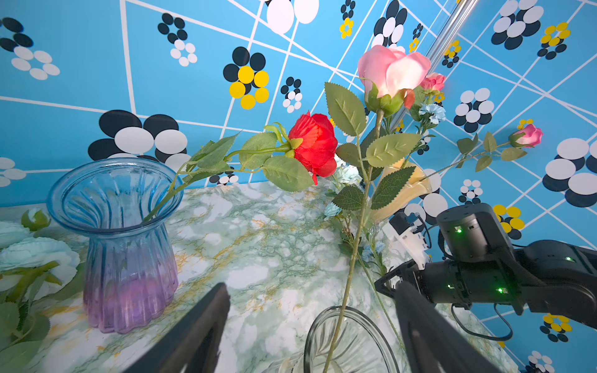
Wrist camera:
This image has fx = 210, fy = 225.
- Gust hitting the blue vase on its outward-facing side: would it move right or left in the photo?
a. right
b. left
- a
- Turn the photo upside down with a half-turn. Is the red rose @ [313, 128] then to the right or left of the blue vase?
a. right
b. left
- b
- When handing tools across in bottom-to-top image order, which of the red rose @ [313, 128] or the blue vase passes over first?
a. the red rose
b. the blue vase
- b
